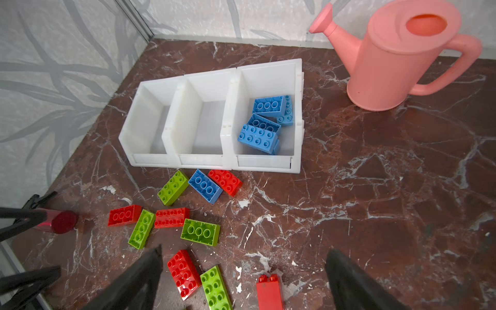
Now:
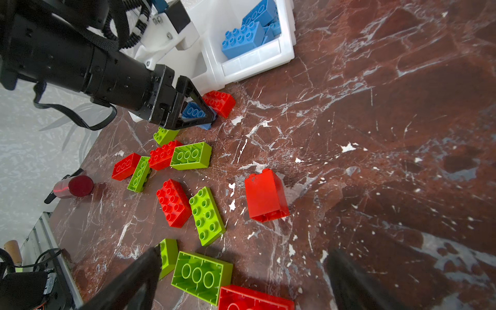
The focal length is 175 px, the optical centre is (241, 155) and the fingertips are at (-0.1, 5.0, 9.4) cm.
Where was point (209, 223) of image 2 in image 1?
[220, 305]
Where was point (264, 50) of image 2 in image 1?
[277, 160]
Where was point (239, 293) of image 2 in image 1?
out of view
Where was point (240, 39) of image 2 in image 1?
[258, 141]
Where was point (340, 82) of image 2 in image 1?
[329, 203]
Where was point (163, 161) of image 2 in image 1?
[171, 227]
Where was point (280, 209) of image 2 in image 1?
[281, 309]
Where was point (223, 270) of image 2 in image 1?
out of view
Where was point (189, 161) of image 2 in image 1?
[201, 240]
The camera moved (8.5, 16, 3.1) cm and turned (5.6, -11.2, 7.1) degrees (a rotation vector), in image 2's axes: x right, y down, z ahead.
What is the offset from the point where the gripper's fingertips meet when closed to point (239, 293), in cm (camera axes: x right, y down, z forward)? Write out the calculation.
Same point in image 1: out of view, so can't triangulate
Depth by eye ≈ 15.2 cm
Right of the camera ≈ -0.2 cm
Down from the camera ≈ 11.1 cm
Offset = (right, down, depth) - fingertips = (-0.2, 11.1, 15.2) - (-0.1, 5.0, 9.4) = (-0.1, 6.1, 5.8) cm
Would the fingertips close on that exact spot? no
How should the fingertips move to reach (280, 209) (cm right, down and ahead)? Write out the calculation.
Same point in image 1: (281, 309)
Lens distortion: small, but non-square pixels can throw off triangulation
Depth by eye ≈ 15.6 cm
Right of the camera ≈ 3.4 cm
Down from the camera ≈ 4.4 cm
Offset = (right, down, depth) - fingertips = (3.4, 4.4, 15.6) - (-0.1, 5.0, 9.4) = (3.5, -0.6, 6.2) cm
Would the fingertips close on that exact spot? no
